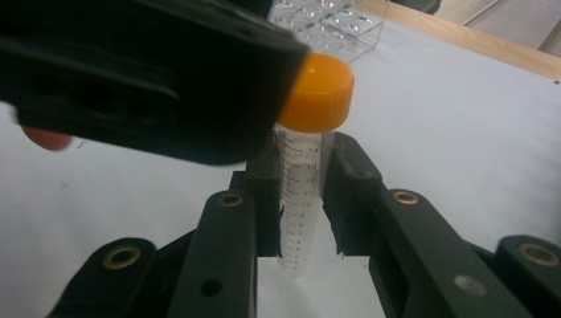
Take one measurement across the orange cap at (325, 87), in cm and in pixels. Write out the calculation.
Actual size ≈ 1.8 cm
Opposite edges: (306, 132), (338, 59)
Size in pixels = √((338 − 306)² + (132 − 59)²) = 80 px
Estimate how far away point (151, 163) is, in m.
0.221
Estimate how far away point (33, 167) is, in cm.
21.8
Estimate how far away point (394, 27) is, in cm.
35.5
